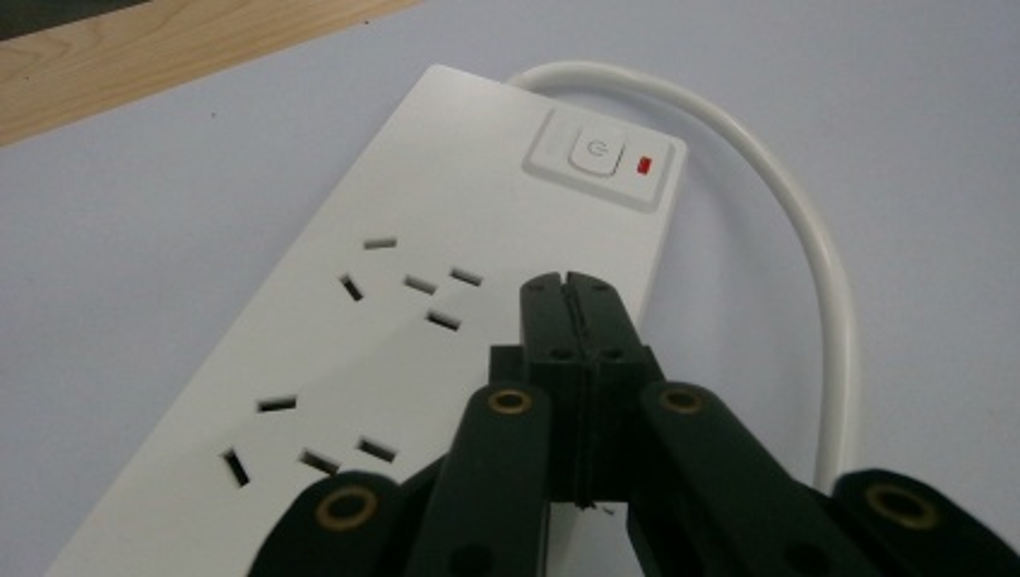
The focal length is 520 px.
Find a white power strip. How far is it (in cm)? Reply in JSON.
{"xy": [503, 186], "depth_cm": 14.1}
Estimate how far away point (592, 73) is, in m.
0.190
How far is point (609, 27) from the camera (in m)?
0.223
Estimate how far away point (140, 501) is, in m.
0.096
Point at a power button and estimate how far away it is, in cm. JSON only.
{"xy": [597, 150], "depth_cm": 14.6}
